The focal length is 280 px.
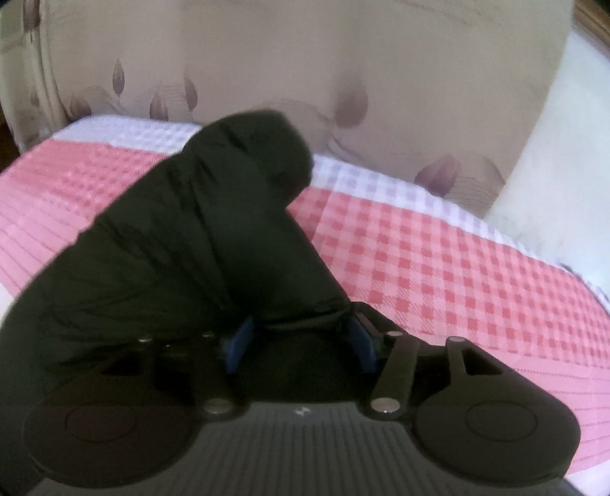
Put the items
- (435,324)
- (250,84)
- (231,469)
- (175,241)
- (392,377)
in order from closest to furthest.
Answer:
(231,469), (392,377), (175,241), (435,324), (250,84)

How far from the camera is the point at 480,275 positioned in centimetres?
28.5

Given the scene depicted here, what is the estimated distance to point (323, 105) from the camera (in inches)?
13.62

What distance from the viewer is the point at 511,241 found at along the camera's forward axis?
13.17 inches

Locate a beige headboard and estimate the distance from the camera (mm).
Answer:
(343, 57), 281 mm

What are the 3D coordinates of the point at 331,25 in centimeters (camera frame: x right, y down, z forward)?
(3.0, -27.8, 25.4)

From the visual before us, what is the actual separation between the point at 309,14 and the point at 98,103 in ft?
1.853

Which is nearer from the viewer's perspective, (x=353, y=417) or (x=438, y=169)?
(x=353, y=417)

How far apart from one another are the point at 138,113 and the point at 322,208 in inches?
18.85

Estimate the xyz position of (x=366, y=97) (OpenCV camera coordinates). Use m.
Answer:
(0.072, -0.197, 0.301)

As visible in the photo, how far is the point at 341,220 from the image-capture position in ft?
1.032

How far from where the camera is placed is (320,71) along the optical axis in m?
0.309

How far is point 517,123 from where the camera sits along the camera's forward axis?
0.803 feet

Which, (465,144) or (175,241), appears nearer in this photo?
(175,241)

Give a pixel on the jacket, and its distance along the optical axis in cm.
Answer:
(210, 229), 14.1 cm

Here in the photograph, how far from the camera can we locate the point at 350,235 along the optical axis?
301 mm

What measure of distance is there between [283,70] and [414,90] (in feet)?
0.575

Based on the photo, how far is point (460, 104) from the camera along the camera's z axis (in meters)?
0.259

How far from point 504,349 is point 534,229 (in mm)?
230
